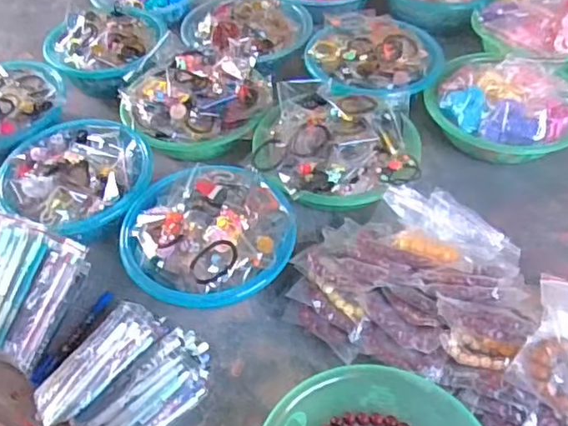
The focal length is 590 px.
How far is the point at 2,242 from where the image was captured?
67.5cm

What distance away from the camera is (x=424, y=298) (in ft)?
2.243

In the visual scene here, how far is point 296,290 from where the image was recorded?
0.739 metres

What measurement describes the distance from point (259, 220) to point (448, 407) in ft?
1.056

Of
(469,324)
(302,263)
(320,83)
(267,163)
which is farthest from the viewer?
(320,83)

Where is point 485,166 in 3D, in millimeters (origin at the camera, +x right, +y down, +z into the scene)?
(309, -71, 931)

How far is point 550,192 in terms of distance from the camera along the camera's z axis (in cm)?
90.4

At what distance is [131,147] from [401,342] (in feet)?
1.514

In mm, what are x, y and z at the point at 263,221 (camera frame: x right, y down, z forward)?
(-29, 12, 776)

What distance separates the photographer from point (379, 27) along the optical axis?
1044 mm

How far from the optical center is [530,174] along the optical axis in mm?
926

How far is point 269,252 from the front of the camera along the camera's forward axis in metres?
0.732

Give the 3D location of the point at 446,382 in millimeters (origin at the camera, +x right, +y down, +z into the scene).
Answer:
(177, 186, 653)

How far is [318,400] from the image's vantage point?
63.8cm

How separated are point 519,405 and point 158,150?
60.4cm

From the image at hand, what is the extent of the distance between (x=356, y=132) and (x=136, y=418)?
19.12 inches

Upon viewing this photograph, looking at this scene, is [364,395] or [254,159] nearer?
[364,395]

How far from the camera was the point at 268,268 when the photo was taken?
0.724 m

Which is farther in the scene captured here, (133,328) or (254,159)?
(254,159)

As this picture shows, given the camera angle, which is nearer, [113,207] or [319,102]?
[113,207]

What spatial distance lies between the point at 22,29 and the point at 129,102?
49.1cm

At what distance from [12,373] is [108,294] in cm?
16.0

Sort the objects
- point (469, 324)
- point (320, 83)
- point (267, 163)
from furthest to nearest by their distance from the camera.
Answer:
point (320, 83) → point (267, 163) → point (469, 324)
